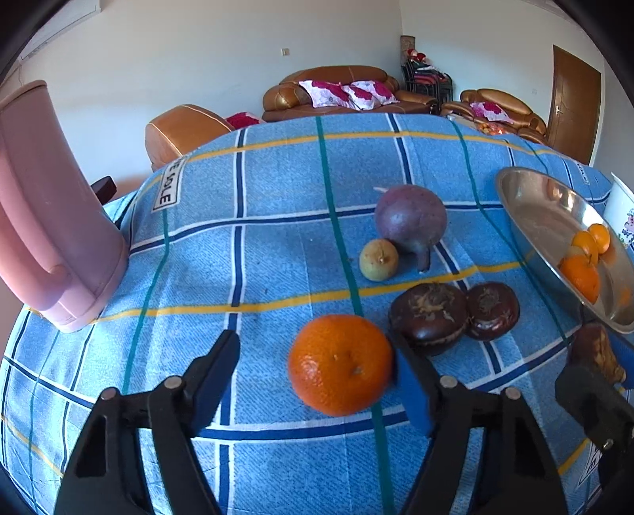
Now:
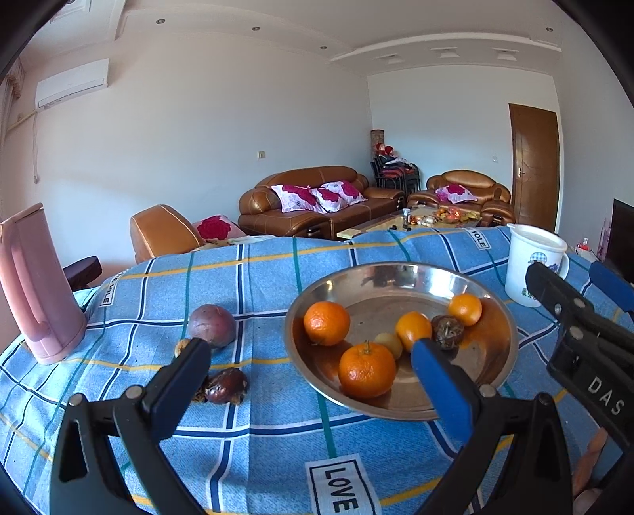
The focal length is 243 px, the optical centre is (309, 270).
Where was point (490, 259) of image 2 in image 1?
[590, 195]
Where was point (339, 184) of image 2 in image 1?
[371, 84]
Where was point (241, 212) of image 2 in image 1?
[265, 109]
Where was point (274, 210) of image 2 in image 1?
[304, 105]
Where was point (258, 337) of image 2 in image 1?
[458, 236]
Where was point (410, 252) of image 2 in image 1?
[547, 166]
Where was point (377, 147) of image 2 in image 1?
[408, 52]
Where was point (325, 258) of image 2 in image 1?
[490, 150]
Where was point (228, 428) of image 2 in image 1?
[497, 372]
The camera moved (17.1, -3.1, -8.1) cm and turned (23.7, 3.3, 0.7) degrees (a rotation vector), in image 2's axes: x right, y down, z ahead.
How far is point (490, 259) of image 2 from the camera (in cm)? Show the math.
In image 1: (590, 195)
Lens distortion: too large to triangulate
Depth ≈ 31.6 cm
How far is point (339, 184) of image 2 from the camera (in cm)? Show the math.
In image 1: (371, 84)
Lens distortion: too large to triangulate
Depth ≈ 290.4 cm
